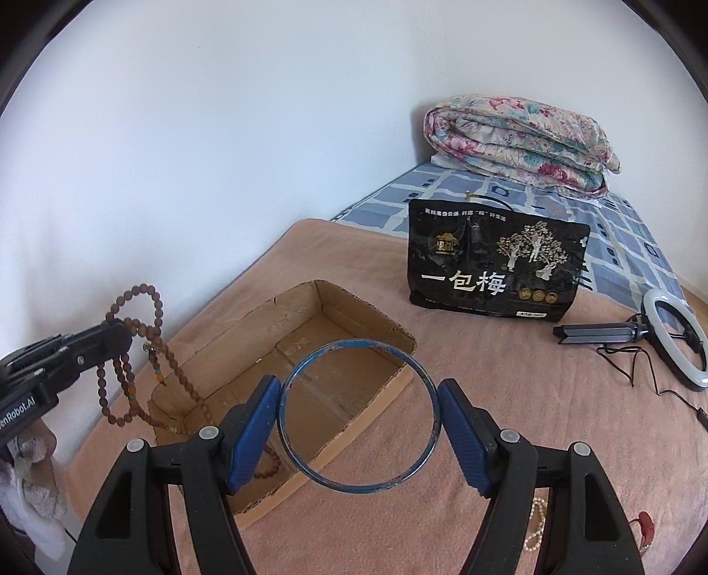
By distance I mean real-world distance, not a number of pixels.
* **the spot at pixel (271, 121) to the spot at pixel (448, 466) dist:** 59 centimeters
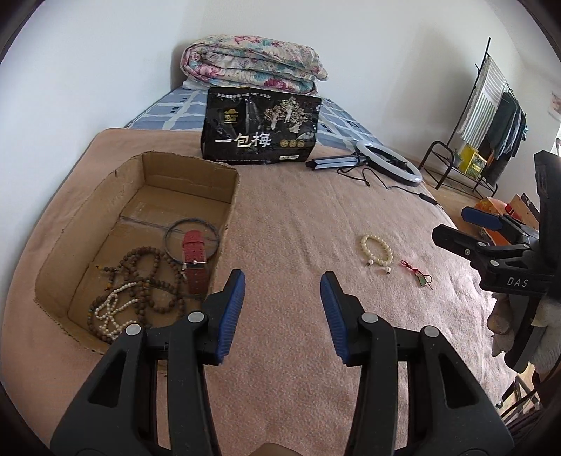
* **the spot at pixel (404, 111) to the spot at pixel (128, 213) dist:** 213 centimeters
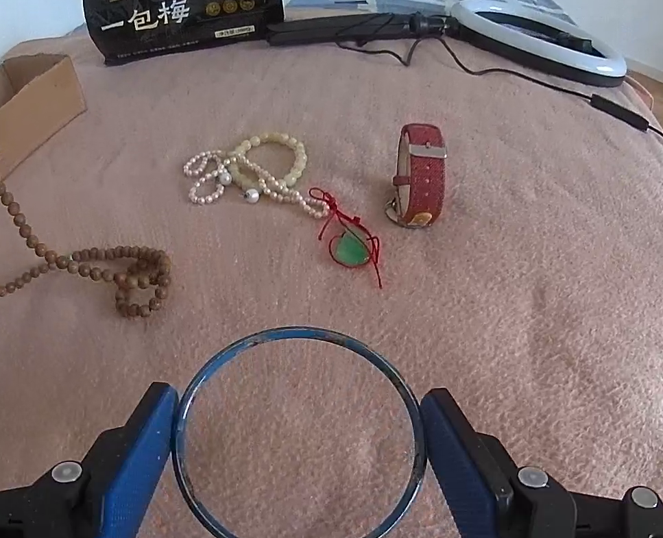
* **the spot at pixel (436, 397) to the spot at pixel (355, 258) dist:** 12 centimeters
